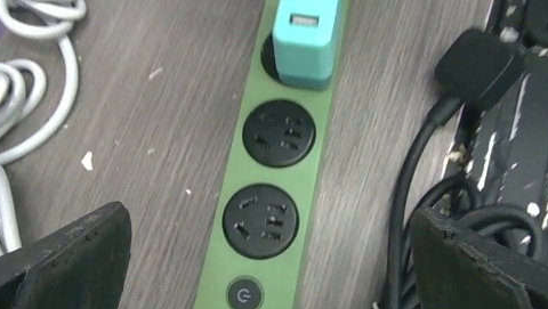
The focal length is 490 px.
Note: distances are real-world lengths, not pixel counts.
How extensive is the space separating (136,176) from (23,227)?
69 millimetres

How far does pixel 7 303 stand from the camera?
81 mm

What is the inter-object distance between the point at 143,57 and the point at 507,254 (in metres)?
0.250

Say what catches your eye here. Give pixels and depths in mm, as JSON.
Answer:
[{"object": "plug", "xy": [303, 31], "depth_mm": 208}]

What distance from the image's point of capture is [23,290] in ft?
0.284

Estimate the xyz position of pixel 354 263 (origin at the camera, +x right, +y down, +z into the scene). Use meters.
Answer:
(0.041, 0.056, 0.253)

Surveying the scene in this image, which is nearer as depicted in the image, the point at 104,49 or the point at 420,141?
the point at 420,141

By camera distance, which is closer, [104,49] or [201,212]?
[201,212]

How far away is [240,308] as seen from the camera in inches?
8.76

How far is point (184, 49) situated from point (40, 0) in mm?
85

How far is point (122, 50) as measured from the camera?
0.303 meters

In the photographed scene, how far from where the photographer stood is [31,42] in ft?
1.022

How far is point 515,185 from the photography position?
256mm

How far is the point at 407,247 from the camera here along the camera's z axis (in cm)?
23.9

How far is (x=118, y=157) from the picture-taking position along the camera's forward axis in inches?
11.13

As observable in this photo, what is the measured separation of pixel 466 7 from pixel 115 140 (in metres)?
0.220

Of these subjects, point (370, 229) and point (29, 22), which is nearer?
point (370, 229)

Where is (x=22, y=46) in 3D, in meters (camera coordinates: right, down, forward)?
(-0.159, -0.068, 0.311)
